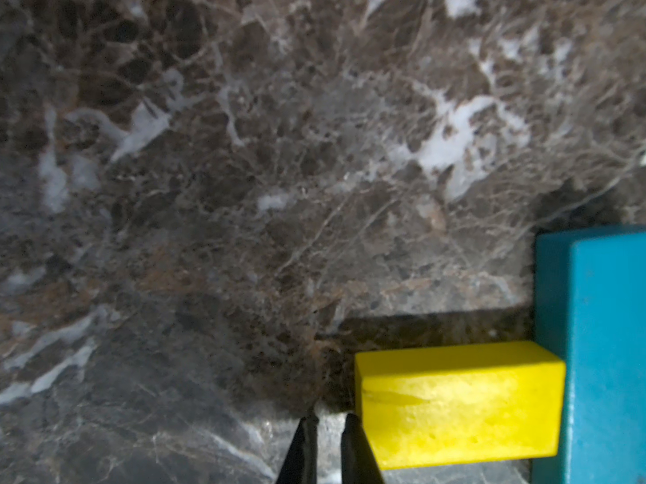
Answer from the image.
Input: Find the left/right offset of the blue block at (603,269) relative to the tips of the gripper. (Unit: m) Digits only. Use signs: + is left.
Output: -0.076
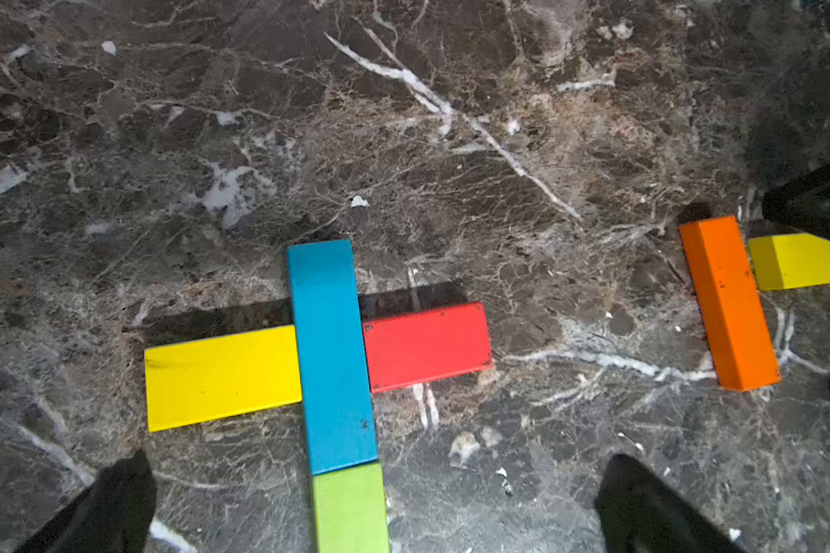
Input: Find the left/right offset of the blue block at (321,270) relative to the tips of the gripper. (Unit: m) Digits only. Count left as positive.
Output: +0.020
